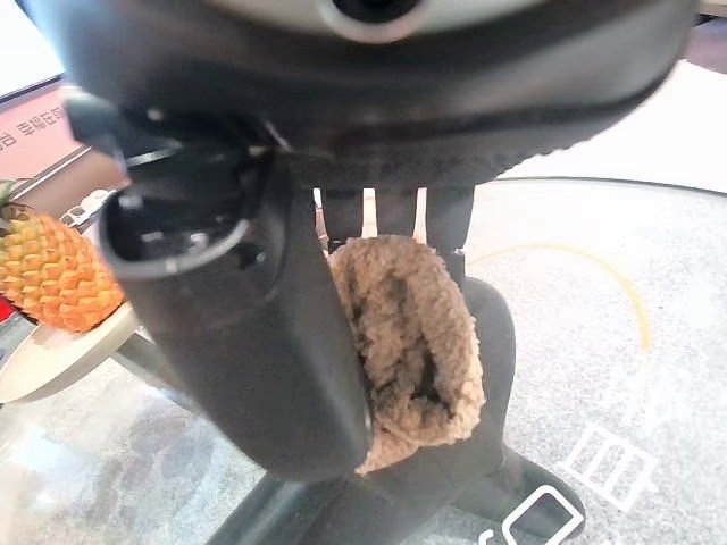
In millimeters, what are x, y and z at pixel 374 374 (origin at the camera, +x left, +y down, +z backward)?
(-3, 23, -88)

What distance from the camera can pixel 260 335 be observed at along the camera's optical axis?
0.063 meters

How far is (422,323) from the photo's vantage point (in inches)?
3.34

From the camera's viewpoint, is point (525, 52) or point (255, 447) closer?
point (525, 52)

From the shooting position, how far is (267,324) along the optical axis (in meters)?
0.062

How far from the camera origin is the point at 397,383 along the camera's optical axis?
0.089m

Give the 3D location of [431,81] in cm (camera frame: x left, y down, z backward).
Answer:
(-0.9, -2.7, -4.6)

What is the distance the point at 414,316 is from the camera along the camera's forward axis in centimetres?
8.5

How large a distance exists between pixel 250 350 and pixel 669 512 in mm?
198

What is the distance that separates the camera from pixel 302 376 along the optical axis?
7.0 centimetres

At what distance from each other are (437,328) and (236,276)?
1.94 inches

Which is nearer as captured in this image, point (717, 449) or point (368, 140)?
point (368, 140)

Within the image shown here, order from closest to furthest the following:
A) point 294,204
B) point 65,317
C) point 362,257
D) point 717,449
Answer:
1. point 294,204
2. point 362,257
3. point 717,449
4. point 65,317

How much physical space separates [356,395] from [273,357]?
2.7 centimetres

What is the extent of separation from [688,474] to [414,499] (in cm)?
13.1

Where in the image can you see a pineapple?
(51, 274)

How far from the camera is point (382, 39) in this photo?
43 millimetres

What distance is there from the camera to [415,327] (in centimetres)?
8.5
